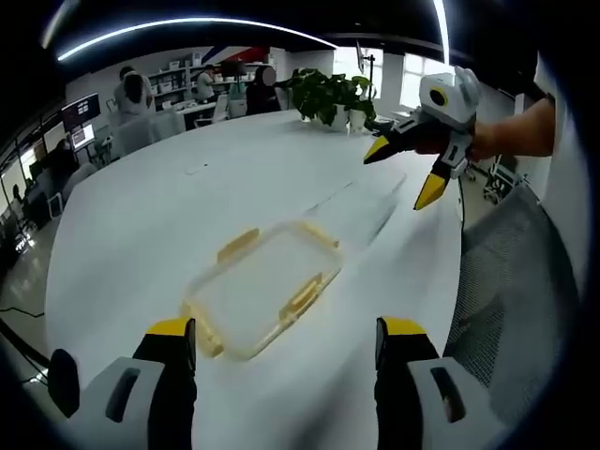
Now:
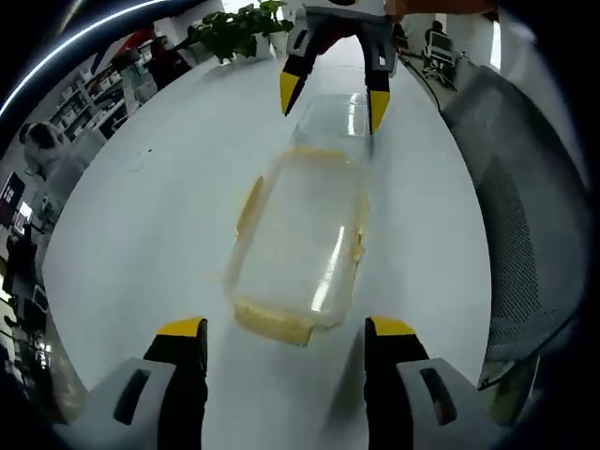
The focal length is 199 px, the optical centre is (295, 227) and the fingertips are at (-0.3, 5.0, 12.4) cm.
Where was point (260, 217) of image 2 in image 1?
[242, 258]
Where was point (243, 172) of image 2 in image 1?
[255, 216]
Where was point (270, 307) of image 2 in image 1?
[207, 321]
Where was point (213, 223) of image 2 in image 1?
[208, 244]
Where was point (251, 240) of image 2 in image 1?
[223, 271]
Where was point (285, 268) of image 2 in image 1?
[232, 300]
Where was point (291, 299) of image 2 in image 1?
[221, 321]
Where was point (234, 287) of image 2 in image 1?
[192, 294]
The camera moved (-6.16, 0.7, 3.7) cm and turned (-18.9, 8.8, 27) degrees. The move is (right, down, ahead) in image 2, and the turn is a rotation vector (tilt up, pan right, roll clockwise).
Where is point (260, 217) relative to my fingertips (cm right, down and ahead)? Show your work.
Match in image 1: (242, 258)
Lens distortion: small
With the camera's turn undone = (242, 258) rotated by (18.9, -8.8, -27) degrees = (215, 223)
Disparity in x = 215 − 260 = -45 px
Pixels from centre = 215 − 295 = -80 px
Depth = (focal length × move right − pixels from centre × move ahead) ÷ disparity = (199 × (-6.16) − (-80) × 3.7) ÷ (-45) = (-1225.84 − (-296)) ÷ (-45) = -929.84 ÷ (-45) = 20.7 cm
Right of the camera = (x − centre x) × depth ÷ focal length = (260 − 295) × 20.7 ÷ 199 = -3.6 cm
Down from the camera = (y − centre y) × depth ÷ focal length = (217 − 227) × 20.7 ÷ 199 = -1.0 cm
Offset = (right, down, depth) − fingertips = (-3.6, -1.0, 20.7) − (-0.3, 5.0, 12.4) = (-3.3, -6.0, 8.3) cm
Is that point where the fingertips would close? no
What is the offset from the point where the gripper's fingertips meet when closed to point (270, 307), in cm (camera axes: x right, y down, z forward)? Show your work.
Match in image 1: (207, 321)
Lens distortion: too large to triangulate
Depth by eye ≈ 15.8 cm
Right of the camera ≈ -2.1 cm
Down from the camera ≈ 6.8 cm
Offset = (right, down, depth) − fingertips = (-2.1, 6.8, 15.8) − (-0.3, 5.0, 12.4) = (-1.8, 1.8, 3.4) cm
Is that point where the fingertips would close? no
